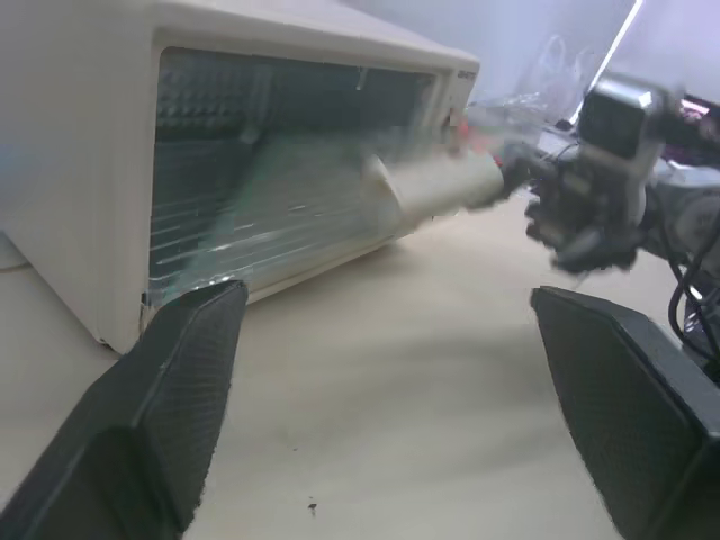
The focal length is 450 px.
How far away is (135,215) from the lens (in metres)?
0.192

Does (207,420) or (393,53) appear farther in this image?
(393,53)

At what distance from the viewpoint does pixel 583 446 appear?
0.079 m

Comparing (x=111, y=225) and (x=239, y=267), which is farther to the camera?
(x=239, y=267)

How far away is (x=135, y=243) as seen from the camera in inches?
7.90

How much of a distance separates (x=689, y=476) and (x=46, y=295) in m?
0.315

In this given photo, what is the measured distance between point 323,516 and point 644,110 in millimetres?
281

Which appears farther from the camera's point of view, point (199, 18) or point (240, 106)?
point (240, 106)

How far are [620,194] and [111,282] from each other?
31.1cm

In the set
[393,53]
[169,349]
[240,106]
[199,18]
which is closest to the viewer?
[169,349]

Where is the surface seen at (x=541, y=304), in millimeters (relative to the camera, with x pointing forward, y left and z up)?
(100, -41, -7)

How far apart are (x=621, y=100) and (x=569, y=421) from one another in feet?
0.809

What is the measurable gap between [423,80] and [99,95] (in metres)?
0.247

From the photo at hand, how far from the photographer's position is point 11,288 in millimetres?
264

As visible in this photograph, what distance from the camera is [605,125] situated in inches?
10.77

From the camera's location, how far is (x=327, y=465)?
0.231 meters

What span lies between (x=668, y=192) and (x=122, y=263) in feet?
1.178

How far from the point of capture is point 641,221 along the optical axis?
1.042 feet

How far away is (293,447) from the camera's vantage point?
0.233 metres

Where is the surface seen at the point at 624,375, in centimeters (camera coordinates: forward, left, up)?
(6.9, -4.2, -1.6)

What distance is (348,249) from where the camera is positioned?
13.74 inches

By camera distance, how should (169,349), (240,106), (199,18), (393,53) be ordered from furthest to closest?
1. (240,106)
2. (393,53)
3. (199,18)
4. (169,349)

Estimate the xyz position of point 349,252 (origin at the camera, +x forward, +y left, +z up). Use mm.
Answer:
(354, 8, 15)
